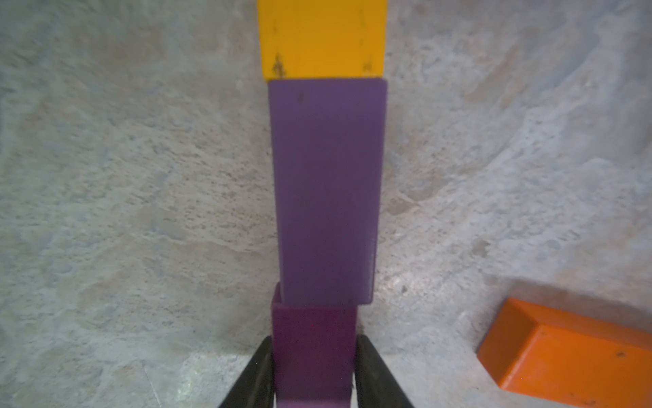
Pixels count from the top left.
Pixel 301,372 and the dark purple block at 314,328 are 18 millimetres apart.
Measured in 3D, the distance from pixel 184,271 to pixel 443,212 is 94 millimetres.
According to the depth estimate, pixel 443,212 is 77 millimetres from the camera.
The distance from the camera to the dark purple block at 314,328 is 76 millimetres.
